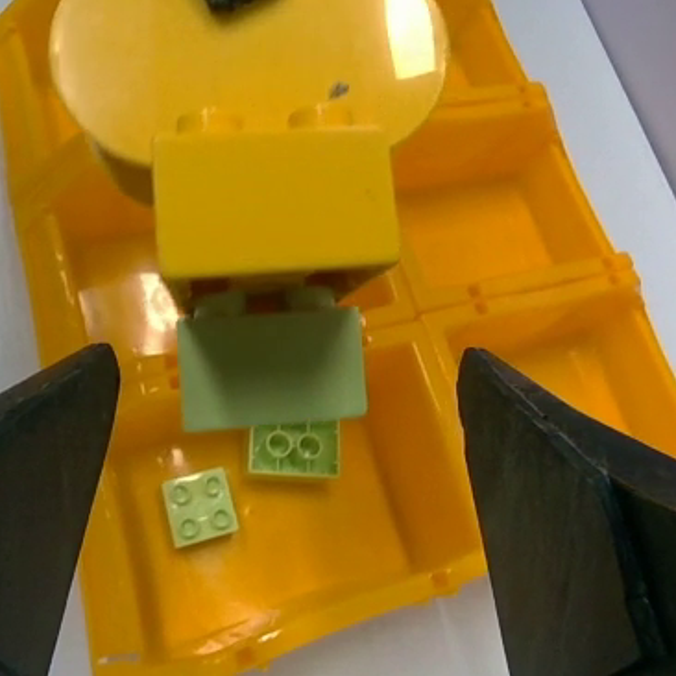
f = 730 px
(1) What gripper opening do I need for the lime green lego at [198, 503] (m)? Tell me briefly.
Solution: 0.031 m or so.
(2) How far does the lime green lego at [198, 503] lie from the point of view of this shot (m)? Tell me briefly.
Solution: It's 0.349 m away.
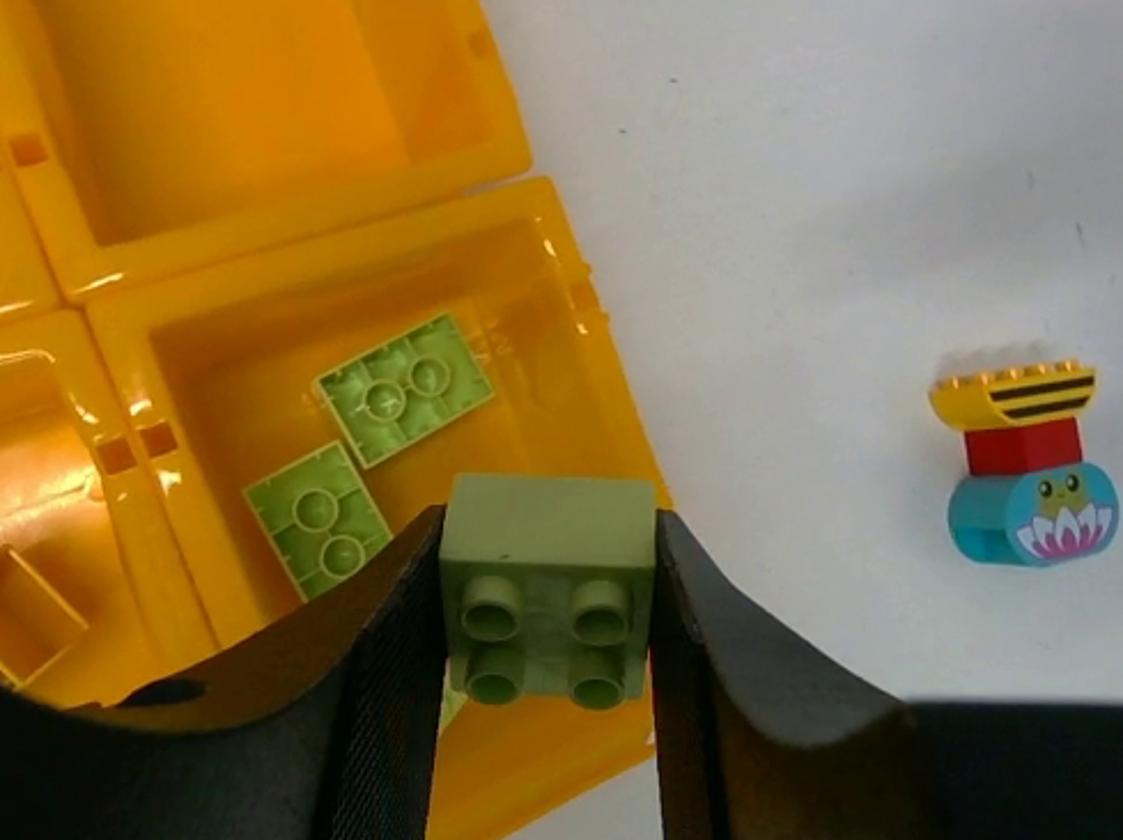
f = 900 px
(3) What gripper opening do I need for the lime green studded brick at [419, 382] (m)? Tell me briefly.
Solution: 0.031 m or so.
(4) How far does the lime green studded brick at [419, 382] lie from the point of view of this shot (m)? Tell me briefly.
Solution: It's 0.284 m away.
